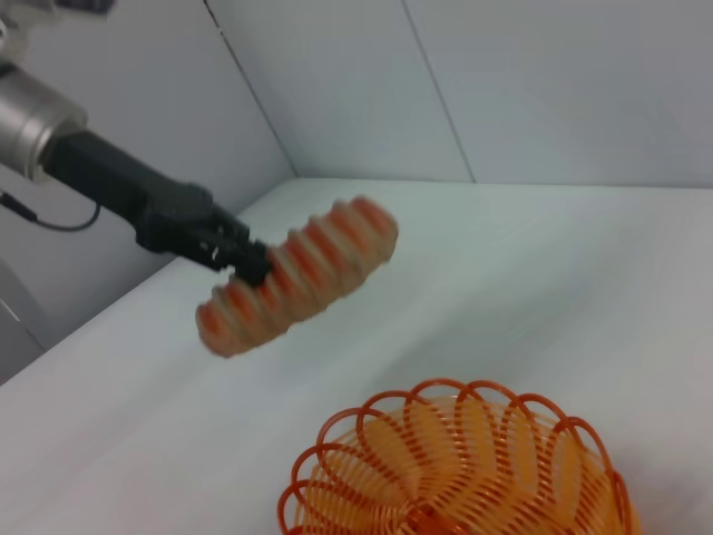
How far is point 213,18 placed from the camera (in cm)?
94.0

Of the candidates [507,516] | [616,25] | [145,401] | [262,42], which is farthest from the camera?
[262,42]

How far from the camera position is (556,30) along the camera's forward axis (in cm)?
51.2

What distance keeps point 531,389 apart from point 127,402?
407 millimetres

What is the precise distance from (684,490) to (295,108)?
0.71 m

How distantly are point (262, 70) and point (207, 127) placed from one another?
4.69 inches

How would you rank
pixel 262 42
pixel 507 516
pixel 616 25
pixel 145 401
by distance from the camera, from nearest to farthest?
1. pixel 507 516
2. pixel 616 25
3. pixel 145 401
4. pixel 262 42

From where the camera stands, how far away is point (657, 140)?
0.51m

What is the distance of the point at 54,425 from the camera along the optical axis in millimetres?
680

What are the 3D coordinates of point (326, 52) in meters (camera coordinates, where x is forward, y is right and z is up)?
(0.763, -0.042, 0.243)

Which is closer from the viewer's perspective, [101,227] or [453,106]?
[453,106]

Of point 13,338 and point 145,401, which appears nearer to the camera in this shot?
point 145,401

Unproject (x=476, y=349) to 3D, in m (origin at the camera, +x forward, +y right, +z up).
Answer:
(0.470, 0.078, -0.056)

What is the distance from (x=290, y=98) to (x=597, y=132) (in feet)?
1.55

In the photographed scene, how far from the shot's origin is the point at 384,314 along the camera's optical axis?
565mm

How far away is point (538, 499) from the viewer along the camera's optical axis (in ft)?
1.12

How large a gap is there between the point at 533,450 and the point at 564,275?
0.569ft

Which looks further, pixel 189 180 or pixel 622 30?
pixel 189 180

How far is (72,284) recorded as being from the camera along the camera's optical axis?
90.2cm

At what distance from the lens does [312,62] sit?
2.624 ft

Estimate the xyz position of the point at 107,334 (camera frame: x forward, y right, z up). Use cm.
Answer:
(83.0, -31.4, -8.0)

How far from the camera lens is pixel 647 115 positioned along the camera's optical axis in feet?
1.64

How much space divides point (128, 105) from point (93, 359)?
0.34m
